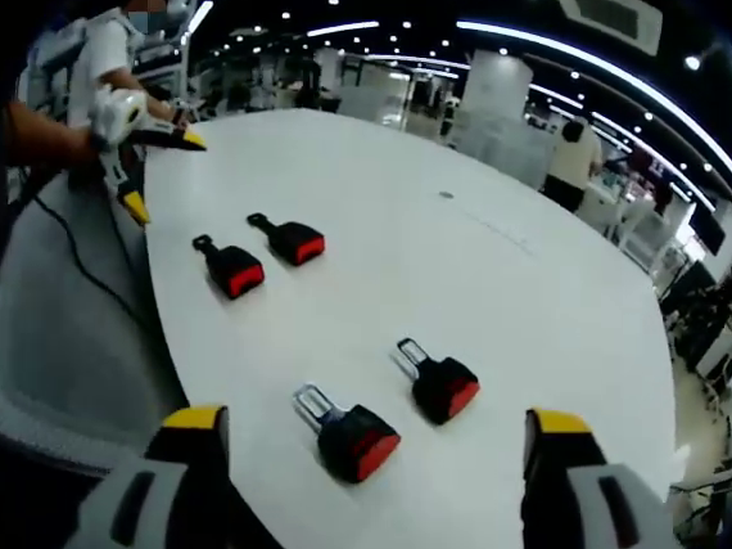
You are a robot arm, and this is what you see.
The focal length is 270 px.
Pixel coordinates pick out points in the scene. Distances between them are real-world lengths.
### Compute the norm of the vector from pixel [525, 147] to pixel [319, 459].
278.5 cm

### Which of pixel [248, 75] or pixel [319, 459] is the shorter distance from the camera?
Pixel [319, 459]

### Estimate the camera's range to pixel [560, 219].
74.7 cm

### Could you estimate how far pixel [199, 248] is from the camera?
34.4 cm

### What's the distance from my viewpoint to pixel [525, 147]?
204.4 cm

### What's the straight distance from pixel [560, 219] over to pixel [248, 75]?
509.2 cm

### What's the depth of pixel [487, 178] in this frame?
89.5 cm

